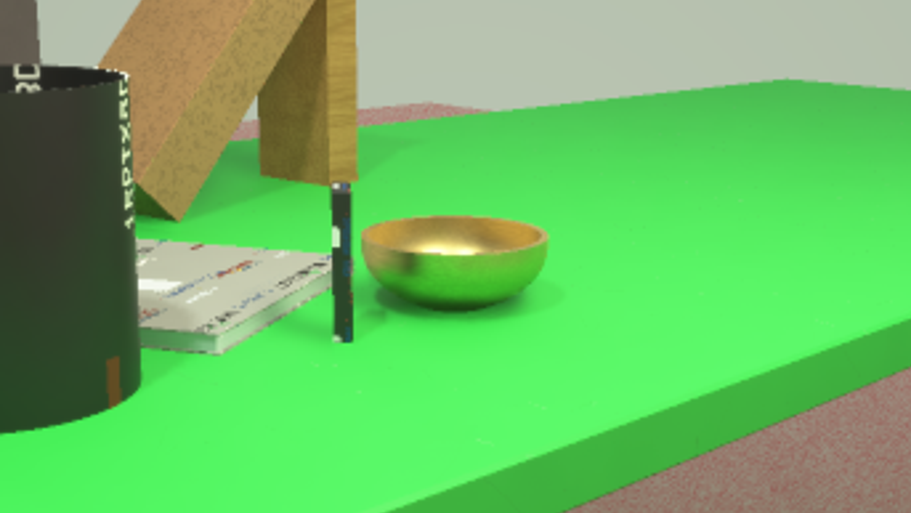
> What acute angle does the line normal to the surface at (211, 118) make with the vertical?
~90 degrees
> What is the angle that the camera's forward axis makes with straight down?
~77 degrees
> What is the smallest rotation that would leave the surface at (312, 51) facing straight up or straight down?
~90 degrees
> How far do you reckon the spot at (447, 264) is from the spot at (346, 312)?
~55 millimetres
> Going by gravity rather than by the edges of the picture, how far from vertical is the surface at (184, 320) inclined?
~88 degrees
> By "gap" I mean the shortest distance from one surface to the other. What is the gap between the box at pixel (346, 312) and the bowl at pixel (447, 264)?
~24 millimetres
